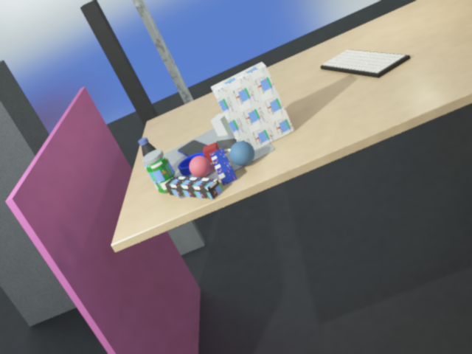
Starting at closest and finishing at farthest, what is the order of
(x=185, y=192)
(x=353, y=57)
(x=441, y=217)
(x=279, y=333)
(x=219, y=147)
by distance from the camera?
(x=185, y=192), (x=219, y=147), (x=353, y=57), (x=279, y=333), (x=441, y=217)

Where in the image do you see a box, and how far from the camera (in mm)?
(253, 107), 1877 mm

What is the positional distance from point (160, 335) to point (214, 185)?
0.834m

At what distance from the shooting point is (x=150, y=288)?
7.986 feet

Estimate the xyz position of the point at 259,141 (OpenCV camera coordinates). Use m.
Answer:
(0.069, -0.106, 1.916)

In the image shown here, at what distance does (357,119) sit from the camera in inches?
70.87

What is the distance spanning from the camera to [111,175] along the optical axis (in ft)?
8.329

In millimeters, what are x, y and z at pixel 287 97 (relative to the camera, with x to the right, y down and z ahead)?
(176, -272, 2217)

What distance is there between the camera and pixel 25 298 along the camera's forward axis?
343.7 centimetres

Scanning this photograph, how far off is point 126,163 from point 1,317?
5.247 ft

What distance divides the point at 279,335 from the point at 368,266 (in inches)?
18.77

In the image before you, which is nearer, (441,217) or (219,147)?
(219,147)

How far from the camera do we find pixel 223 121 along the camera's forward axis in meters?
2.130

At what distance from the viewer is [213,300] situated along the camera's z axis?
2.961m

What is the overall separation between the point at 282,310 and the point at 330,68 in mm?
1027

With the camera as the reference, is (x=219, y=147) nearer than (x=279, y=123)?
No

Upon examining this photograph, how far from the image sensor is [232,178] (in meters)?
1.792

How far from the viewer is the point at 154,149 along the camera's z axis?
6.546 ft
